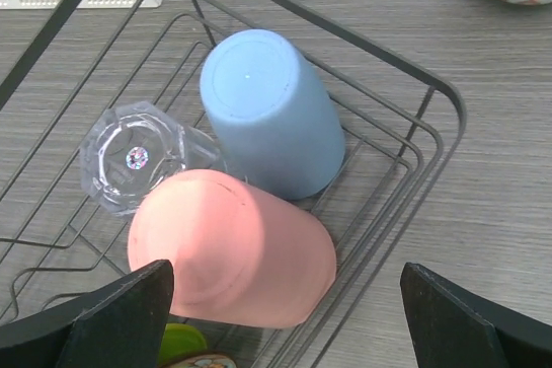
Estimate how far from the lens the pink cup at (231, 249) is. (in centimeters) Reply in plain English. The range from the camera to the pink cup at (231, 249) is 15 centimeters.
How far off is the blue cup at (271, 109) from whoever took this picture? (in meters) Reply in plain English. The blue cup at (271, 109) appears at a camera distance of 0.19 meters.
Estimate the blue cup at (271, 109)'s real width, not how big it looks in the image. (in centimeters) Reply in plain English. Edge to edge, the blue cup at (271, 109) spans 7 centimeters.
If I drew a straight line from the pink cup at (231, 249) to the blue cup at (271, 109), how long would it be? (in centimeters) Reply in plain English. The actual distance between the pink cup at (231, 249) and the blue cup at (271, 109) is close to 7 centimeters.
